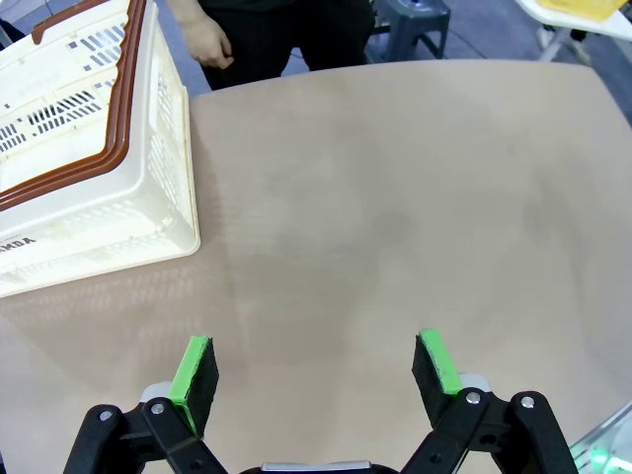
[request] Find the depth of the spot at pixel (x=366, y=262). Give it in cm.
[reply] It's 40 centimetres away.
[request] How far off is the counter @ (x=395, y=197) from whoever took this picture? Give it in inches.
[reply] Looks like 17 inches.
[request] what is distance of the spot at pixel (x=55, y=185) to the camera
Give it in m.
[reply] Somewhere near 0.20 metres.
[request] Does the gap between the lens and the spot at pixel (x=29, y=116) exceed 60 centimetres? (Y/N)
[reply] N
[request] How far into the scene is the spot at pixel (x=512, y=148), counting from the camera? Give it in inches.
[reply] The camera is 18 inches from the spot at pixel (x=512, y=148).
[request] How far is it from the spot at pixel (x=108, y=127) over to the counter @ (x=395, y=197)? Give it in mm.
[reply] Around 321 millimetres, point to point.
